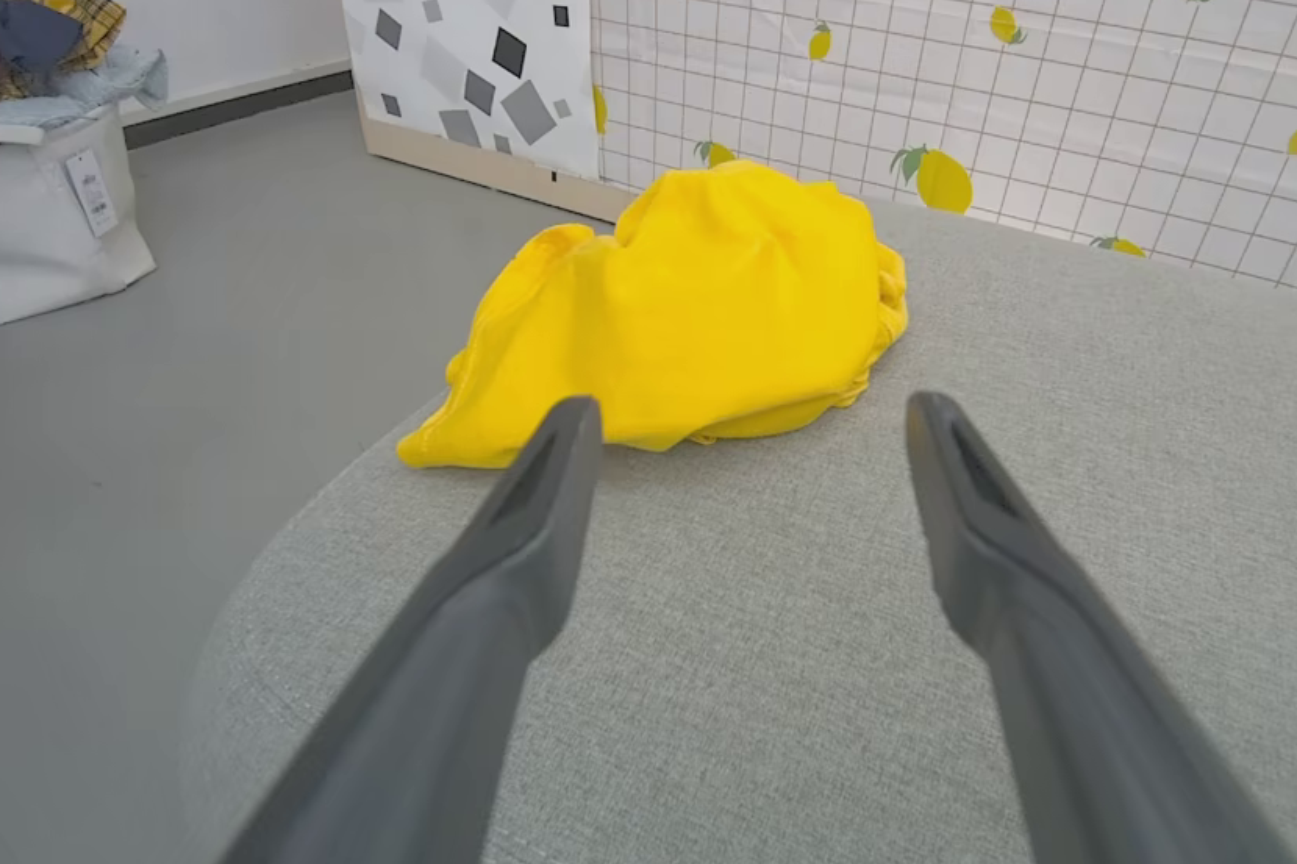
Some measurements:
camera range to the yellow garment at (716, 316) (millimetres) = 292
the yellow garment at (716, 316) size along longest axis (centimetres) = 20
